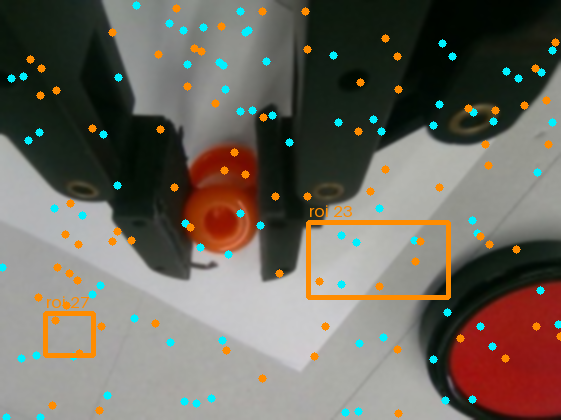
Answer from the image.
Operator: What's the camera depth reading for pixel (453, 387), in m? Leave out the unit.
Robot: 0.132
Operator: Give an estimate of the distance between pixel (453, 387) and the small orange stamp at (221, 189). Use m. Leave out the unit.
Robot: 0.104
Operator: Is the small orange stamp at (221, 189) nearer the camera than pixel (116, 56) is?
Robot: No
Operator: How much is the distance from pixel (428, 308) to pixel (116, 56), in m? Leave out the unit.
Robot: 0.121
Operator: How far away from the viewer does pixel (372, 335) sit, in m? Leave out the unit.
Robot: 0.141
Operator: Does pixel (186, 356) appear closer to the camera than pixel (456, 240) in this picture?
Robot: No
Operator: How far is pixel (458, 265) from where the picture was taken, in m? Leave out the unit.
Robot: 0.127
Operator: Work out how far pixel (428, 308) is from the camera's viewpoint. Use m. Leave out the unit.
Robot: 0.133
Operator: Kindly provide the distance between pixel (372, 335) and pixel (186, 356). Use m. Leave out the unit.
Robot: 0.073
